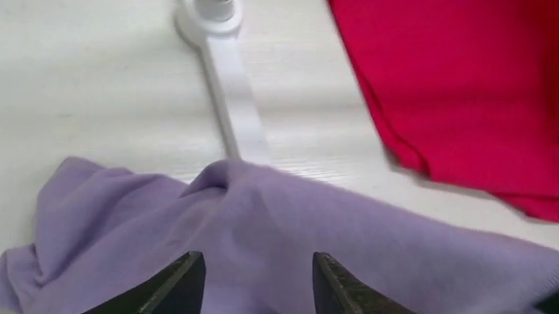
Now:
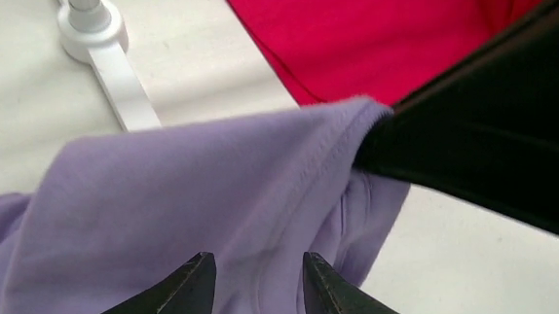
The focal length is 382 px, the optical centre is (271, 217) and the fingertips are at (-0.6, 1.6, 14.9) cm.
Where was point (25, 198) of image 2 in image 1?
[138, 179]
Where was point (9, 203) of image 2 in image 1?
[123, 181]
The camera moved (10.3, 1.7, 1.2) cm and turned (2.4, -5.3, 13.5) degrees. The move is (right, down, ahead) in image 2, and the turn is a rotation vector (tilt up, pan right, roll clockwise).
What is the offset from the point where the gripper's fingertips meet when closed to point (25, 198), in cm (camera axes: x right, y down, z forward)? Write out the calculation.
Same point in image 1: (138, 179)
Lens distortion: small
Corrected for the turn = (138, 179) rotated by (-2.4, 5.3, -13.5) degrees = (173, 223)
Disparity in x = 173 − 25 = 148 px
Pixels from centre = 173 − 271 = -98 px
Depth = (focal length × move right − pixels from centre × move ahead) / disparity = (382 × 10.3 − (-98) × 1.2) / 148 = (3934.6 − (-117.6)) / 148 = 4052.2 / 148 = 27.4 cm
Right of the camera ≈ -17.8 cm
Down from the camera ≈ -1.4 cm
From the fingertips = (right, down, depth) − fingertips = (-17.8, -1.4, 27.4) − (-0.6, 1.6, 14.9) = (-17.2, -3.0, 12.5) cm
Would closing now pinch that exact spot? no
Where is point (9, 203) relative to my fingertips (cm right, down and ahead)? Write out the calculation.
Same point in image 1: (123, 181)
Lens distortion: small
Corrected for the turn = (123, 181) rotated by (-2.4, 5.3, -13.5) degrees = (160, 228)
Disparity in x = 160 − 9 = 151 px
Pixels from centre = 160 − 271 = -111 px
Depth = (focal length × move right − pixels from centre × move ahead) / disparity = (382 × 10.3 − (-111) × 1.2) / 151 = (3934.6 − (-133.2)) / 151 = 4067.8 / 151 = 26.9 cm
Right of the camera ≈ -18.7 cm
Down from the camera ≈ -1.0 cm
From the fingertips = (right, down, depth) − fingertips = (-18.7, -1.0, 26.9) − (-0.6, 1.6, 14.9) = (-18.1, -2.6, 12.0) cm
Would closing now pinch that exact spot? no
